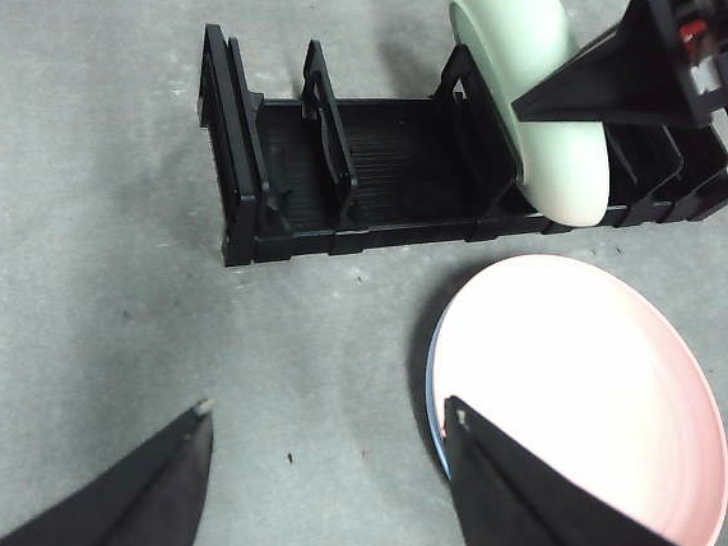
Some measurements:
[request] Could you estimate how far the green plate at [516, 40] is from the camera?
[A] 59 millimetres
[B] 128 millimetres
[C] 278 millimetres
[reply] C
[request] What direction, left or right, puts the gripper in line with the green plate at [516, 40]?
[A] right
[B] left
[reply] A
